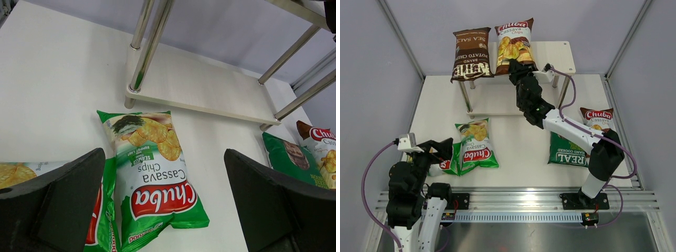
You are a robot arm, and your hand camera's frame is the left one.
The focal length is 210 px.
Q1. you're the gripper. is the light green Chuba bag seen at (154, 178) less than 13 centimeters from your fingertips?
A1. No.

